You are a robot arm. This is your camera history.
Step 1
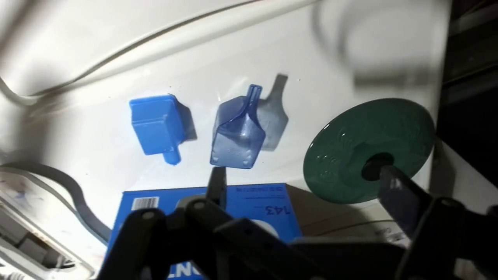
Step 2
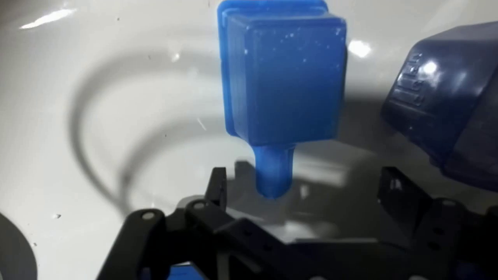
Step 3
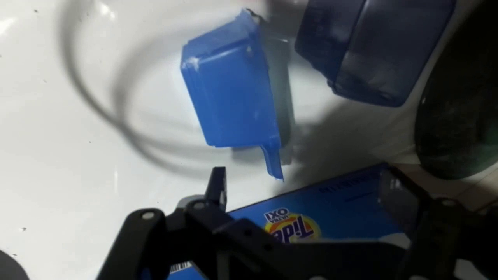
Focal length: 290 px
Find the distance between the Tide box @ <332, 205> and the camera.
about 262 millimetres
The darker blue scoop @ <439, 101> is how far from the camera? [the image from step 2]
about 148 millimetres
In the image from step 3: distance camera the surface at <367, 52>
about 156 millimetres
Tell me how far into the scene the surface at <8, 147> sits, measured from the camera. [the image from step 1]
about 413 millimetres
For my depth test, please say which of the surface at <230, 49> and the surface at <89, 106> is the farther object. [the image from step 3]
the surface at <89, 106>
